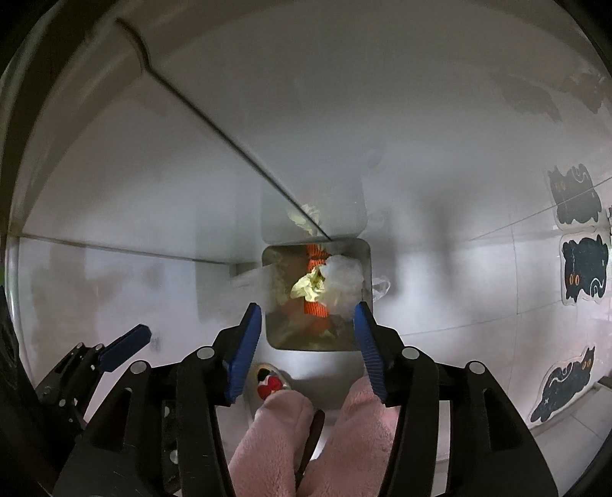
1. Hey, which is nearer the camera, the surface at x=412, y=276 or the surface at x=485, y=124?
Should be the surface at x=485, y=124.
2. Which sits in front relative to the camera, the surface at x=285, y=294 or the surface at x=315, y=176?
The surface at x=315, y=176 is nearer the lens.
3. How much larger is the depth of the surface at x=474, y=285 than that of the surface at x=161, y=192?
About 45.9cm further away.
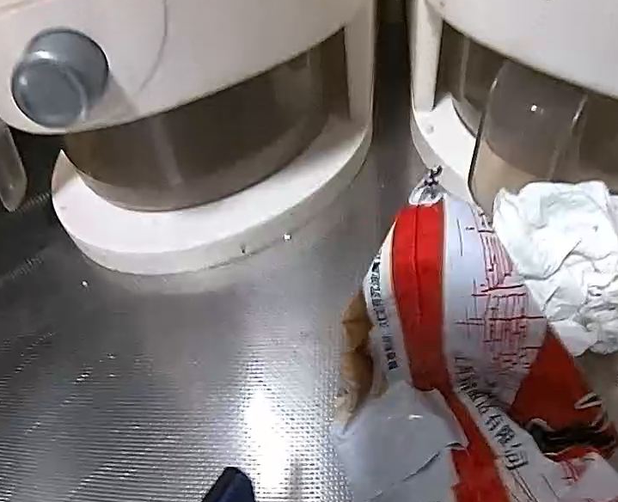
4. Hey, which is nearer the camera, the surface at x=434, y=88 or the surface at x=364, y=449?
Should be the surface at x=364, y=449.
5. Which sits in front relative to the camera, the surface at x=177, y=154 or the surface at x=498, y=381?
The surface at x=498, y=381 is nearer the lens.
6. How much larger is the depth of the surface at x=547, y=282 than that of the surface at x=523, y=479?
About 4.0cm further away.
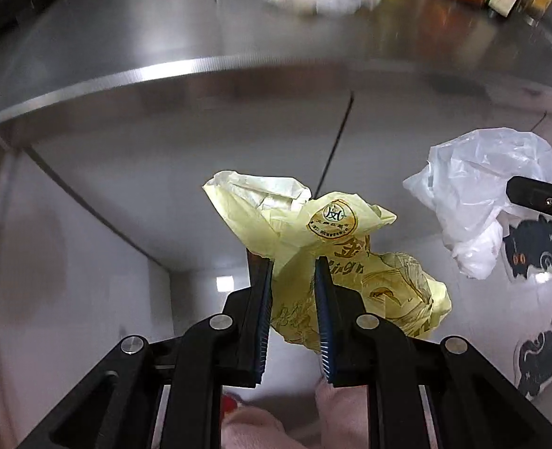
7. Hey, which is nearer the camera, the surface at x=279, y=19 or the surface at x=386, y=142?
Should be the surface at x=279, y=19.
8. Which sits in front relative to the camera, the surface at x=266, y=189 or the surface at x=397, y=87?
The surface at x=266, y=189 is nearer the lens.
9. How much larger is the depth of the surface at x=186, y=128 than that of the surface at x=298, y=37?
About 8.3cm further away.
